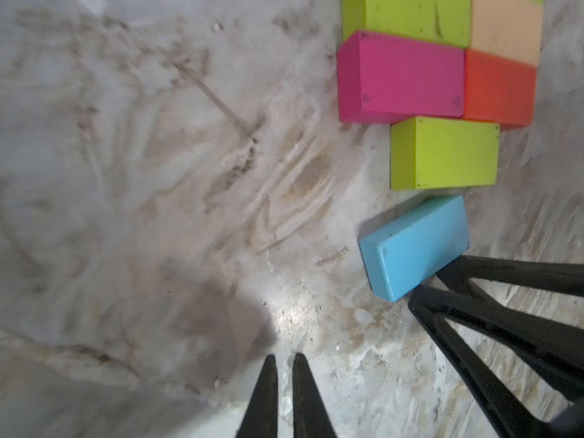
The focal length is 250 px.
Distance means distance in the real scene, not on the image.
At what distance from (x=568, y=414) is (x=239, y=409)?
12.1 centimetres

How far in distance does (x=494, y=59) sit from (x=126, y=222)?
178 millimetres

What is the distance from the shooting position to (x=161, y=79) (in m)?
0.082

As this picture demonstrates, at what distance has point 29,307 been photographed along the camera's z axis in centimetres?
7.2

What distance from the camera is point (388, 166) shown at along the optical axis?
0.408 ft

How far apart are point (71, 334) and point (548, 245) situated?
293 mm

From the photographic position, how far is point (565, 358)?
0.076 meters

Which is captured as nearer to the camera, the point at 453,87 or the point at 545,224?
the point at 453,87

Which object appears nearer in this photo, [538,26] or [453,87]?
[453,87]

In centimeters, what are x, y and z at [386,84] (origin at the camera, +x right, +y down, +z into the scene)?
(3.7, -5.0, 10.1)

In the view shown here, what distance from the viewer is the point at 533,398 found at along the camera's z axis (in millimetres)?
205

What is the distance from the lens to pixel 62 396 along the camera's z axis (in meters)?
0.076

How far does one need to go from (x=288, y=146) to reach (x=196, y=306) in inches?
2.71

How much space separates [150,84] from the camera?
81 millimetres

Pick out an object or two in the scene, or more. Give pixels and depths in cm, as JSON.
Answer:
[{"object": "light blue block", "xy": [414, 246], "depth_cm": 11.7}, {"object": "magenta block", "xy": [401, 77], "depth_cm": 10.4}, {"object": "single lime green block", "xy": [445, 153], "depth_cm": 11.8}]

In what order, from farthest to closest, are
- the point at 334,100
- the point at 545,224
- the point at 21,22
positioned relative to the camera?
1. the point at 545,224
2. the point at 334,100
3. the point at 21,22

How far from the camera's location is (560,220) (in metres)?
0.198

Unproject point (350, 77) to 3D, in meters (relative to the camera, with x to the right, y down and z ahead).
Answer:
(0.023, -0.053, 0.101)
